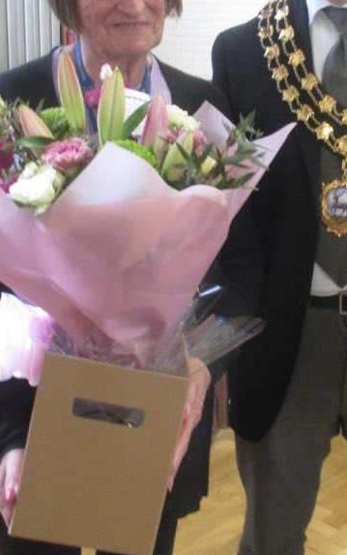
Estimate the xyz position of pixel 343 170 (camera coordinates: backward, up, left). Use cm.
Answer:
(-122, 19, -30)

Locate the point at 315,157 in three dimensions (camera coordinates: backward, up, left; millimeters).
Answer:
(-1232, 210, -248)

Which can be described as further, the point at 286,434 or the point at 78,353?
the point at 286,434

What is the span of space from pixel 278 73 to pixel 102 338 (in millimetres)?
644

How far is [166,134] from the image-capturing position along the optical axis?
82cm

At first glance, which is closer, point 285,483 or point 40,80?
point 40,80

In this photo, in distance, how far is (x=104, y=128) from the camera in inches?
32.3

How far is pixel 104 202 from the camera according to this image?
0.74 m

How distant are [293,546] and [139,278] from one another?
85 centimetres

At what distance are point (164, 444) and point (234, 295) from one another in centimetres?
37

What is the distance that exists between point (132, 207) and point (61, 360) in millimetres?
207

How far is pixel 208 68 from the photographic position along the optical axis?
7.26m

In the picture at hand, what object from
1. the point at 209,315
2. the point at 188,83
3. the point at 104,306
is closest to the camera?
the point at 104,306

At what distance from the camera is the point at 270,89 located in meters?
1.28

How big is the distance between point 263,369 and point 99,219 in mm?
660

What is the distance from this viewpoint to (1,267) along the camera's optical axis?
84cm

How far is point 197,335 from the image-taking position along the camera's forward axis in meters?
0.99

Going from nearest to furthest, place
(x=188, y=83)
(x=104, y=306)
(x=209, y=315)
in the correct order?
1. (x=104, y=306)
2. (x=209, y=315)
3. (x=188, y=83)

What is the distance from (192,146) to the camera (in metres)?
0.82

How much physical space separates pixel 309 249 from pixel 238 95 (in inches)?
12.9

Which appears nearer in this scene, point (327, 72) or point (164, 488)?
point (164, 488)

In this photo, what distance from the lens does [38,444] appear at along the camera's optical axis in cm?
88

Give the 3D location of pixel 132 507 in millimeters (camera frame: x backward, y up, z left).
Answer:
(-902, -278, 48)
